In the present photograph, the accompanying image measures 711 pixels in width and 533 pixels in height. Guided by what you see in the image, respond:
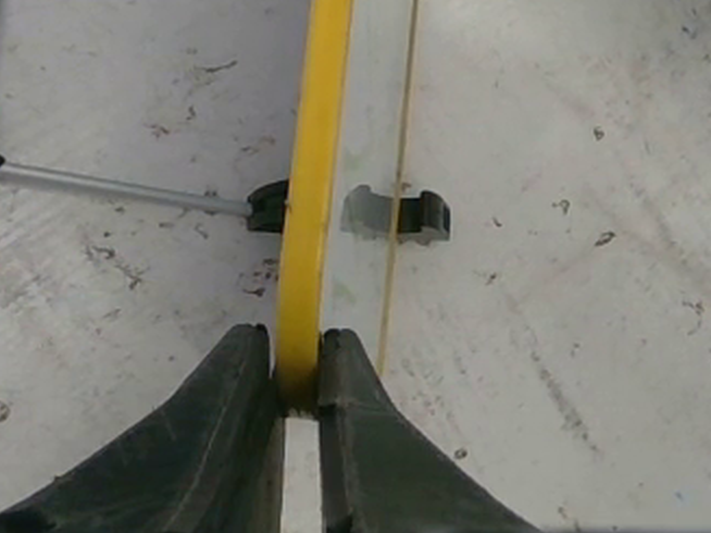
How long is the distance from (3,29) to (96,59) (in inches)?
1.27

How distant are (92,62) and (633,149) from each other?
226 mm

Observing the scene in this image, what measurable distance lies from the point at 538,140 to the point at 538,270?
0.176 feet

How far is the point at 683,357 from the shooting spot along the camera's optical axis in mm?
402

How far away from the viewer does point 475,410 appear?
364 millimetres

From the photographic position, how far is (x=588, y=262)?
38.9 centimetres

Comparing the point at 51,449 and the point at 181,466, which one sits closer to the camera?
the point at 181,466

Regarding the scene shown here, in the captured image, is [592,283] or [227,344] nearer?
[227,344]

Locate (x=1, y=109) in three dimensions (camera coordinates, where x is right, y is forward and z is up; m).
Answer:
(-0.119, 0.309, 0.052)

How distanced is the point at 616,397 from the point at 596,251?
6.0cm

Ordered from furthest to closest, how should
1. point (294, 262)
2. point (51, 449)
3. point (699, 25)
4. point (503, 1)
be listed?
point (699, 25)
point (503, 1)
point (51, 449)
point (294, 262)

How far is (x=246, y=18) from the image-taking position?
0.34 meters

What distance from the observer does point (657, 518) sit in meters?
0.39

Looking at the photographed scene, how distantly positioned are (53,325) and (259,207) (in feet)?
0.27

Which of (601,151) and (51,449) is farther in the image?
(601,151)

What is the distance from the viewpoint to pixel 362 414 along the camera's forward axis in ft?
0.34

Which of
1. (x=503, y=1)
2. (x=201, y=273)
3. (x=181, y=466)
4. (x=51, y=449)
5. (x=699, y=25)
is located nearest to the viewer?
(x=181, y=466)

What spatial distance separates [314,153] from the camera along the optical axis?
0.409 ft

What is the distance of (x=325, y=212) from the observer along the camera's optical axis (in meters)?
0.12

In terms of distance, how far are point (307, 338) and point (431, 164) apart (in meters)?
0.25

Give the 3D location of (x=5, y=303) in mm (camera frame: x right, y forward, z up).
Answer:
(-114, 304, -12)

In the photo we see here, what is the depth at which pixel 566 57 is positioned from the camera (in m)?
0.40

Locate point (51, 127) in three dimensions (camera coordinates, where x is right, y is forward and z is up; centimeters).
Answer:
(-10.3, 31.5, 4.7)
